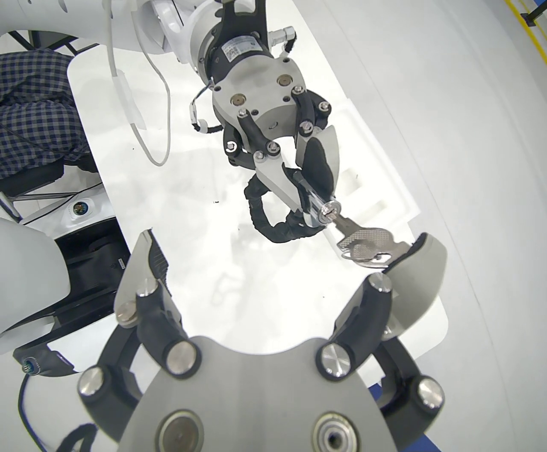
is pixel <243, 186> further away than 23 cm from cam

yes

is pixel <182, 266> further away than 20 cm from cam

yes

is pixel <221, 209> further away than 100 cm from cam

no

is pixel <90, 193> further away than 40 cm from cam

yes

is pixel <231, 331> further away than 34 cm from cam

yes

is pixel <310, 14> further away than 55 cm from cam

yes

